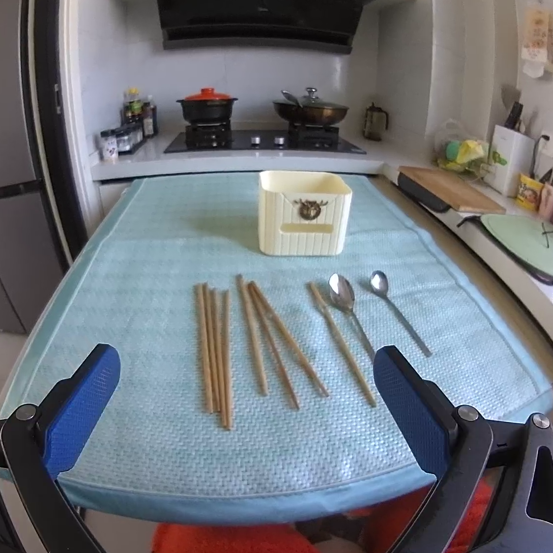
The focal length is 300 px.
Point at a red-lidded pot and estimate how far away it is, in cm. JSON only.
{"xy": [207, 107], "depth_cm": 104.8}
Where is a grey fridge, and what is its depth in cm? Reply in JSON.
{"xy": [16, 227], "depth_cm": 93.2}
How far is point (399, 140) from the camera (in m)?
1.175
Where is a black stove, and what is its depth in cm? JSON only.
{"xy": [199, 136], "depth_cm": 111.1}
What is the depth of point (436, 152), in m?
0.960
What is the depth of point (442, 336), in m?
0.374
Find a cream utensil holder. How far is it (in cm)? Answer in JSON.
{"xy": [303, 207], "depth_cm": 50.0}
